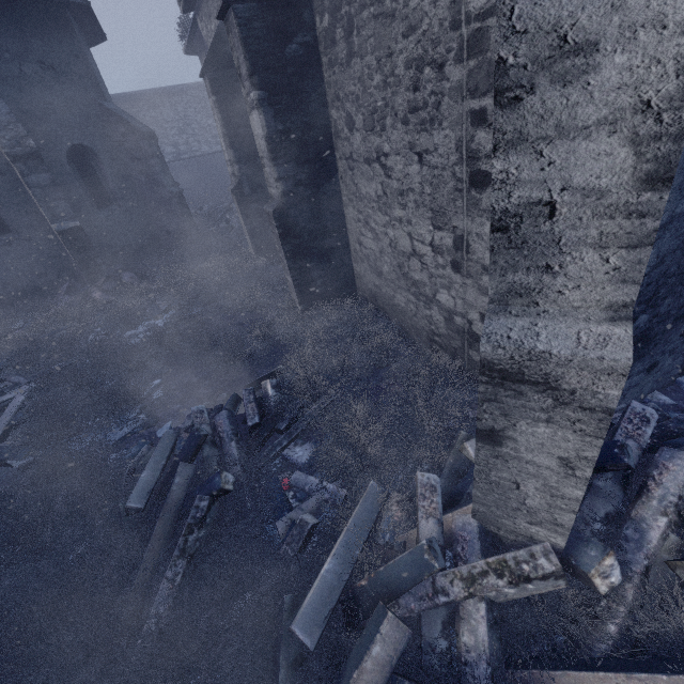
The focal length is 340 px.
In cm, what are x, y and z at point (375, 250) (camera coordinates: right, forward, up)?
(54, 550, 147)

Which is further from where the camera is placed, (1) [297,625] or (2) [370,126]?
(2) [370,126]

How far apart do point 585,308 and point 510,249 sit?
0.44m

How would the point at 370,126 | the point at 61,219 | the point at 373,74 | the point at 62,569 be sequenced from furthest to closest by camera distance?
the point at 61,219 > the point at 370,126 > the point at 373,74 > the point at 62,569

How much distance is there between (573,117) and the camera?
4.06 feet

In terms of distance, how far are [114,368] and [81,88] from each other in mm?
9641

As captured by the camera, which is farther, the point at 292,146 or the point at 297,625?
the point at 292,146

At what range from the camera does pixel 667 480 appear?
269 cm

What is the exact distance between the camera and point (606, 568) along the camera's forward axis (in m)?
2.23

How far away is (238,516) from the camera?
10.7ft

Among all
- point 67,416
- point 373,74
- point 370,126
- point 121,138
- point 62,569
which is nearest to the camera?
point 62,569

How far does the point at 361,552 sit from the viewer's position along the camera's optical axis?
110 inches

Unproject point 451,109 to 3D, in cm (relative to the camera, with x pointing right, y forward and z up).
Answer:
(100, 313, 213)

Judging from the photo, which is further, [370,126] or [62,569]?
[370,126]

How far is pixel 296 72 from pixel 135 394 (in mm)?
5466

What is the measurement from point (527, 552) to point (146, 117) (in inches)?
1715

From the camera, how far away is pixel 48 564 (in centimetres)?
337

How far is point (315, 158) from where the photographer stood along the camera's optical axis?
5.46m

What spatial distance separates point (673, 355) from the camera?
3777 millimetres

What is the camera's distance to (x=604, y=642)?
7.05 ft

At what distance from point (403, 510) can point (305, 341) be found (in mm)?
3418

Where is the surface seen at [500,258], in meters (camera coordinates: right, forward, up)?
(0.75, 1.62, 0.40)

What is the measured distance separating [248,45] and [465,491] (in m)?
5.91
